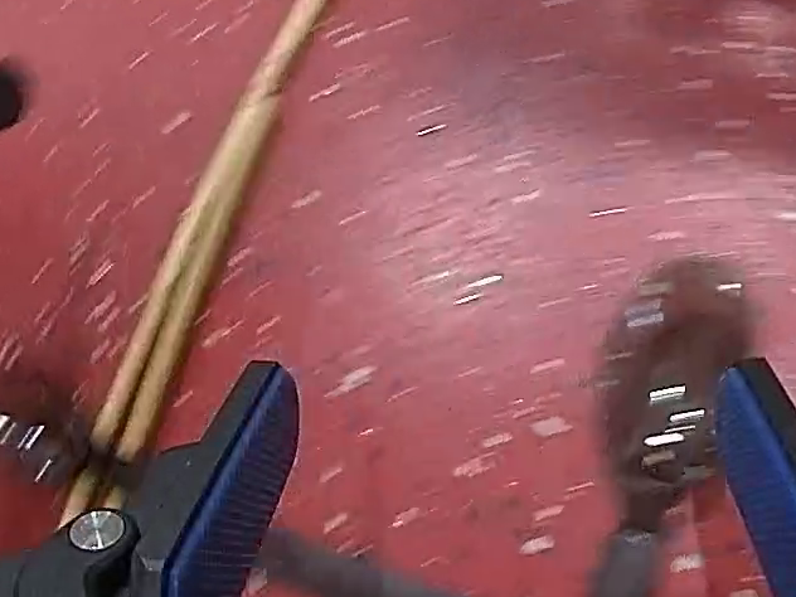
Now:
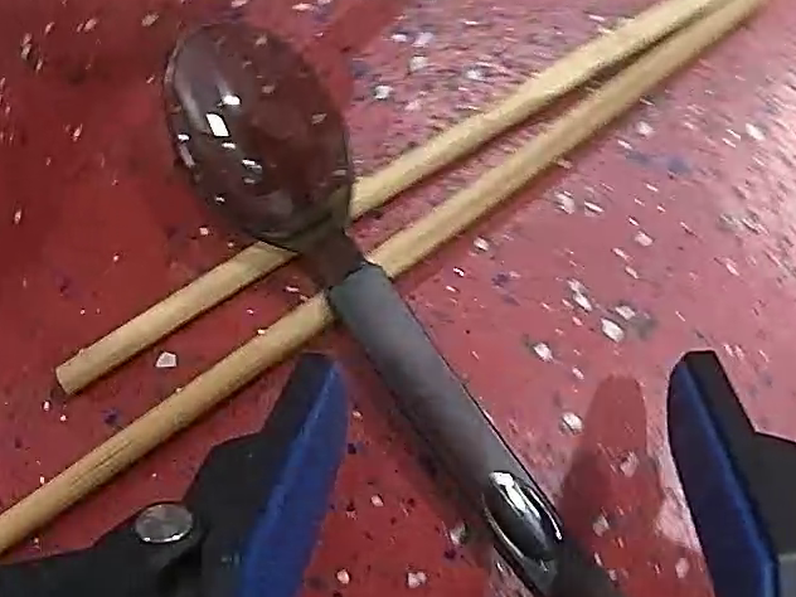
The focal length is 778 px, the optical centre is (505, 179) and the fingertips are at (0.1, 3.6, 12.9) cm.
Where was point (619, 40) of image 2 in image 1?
[196, 216]
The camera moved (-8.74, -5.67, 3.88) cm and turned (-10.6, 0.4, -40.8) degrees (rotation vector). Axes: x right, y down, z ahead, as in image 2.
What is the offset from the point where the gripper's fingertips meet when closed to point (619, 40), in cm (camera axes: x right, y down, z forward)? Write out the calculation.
Same point in image 1: (196, 216)
Lens distortion: significant, but it mostly cancels in the depth
Without the rotation = (196, 216) rotated by (10.6, -0.4, 40.8) degrees = (283, -139)
Shift in x = 283 − 619 = -336 px
Pixels from centre = 283 − 505 = -222 px
Depth = (focal length × move right − pixels from centre × move ahead) / shift = (778 × (-8.74) − (-222) × 3.88) / (-336) = (-6799.72 − (-861.36)) / (-336) = -5938.36 / (-336) = 17.7 cm
Right of the camera = (x − centre x) × depth / focal length = (619 − 505) × 17.7 / 778 = 2.6 cm
Down from the camera = (y − centre y) × depth / focal length = (40 − 179) × 17.7 / 778 = -3.2 cm
From the fingertips = (right, down, depth) − fingertips = (2.6, -3.2, 17.7) − (0.1, 3.6, 12.9) = (2.5, -6.8, 4.8) cm
Is that point where the fingertips would close? no
